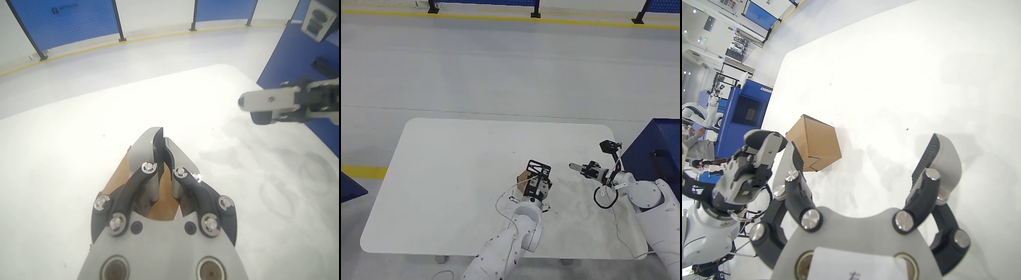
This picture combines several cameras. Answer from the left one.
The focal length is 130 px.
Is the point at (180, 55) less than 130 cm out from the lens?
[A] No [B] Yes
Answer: A
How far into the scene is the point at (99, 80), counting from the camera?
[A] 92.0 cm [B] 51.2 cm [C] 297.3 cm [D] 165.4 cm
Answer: D
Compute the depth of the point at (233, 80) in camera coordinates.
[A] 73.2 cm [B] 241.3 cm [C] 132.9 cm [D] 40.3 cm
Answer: D
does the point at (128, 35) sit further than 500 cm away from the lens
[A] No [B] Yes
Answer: A
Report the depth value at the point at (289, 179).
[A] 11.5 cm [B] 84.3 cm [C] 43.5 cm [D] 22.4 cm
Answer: D
